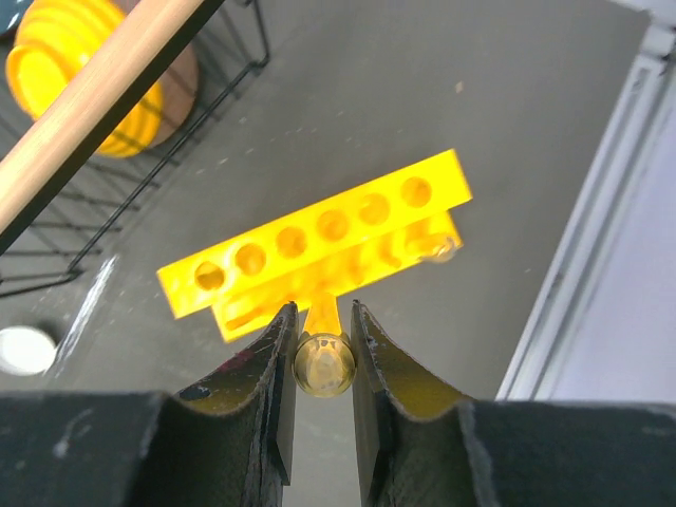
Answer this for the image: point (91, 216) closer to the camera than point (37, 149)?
no
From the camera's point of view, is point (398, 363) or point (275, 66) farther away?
Point (275, 66) is further away.
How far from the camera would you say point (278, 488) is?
Estimated at 68 mm.
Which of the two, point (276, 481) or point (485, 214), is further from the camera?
I think point (485, 214).
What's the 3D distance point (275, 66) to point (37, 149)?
Around 245 mm.
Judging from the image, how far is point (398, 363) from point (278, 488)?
36 mm or so.
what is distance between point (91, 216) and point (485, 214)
That's roughly 372 mm.
